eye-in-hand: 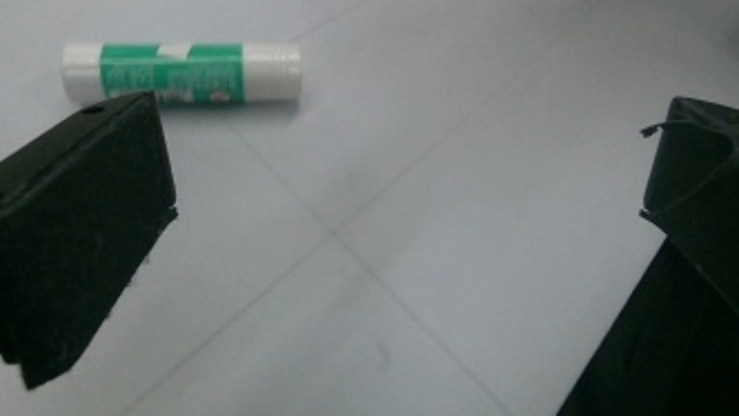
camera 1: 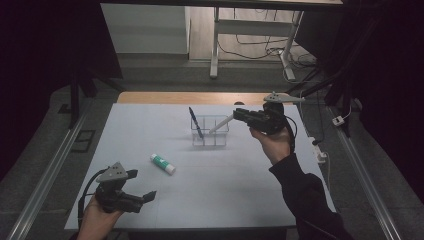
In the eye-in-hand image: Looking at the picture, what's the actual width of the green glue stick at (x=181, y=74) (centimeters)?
2.5 centimetres.
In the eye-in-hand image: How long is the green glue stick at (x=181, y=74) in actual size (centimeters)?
9.4 centimetres.
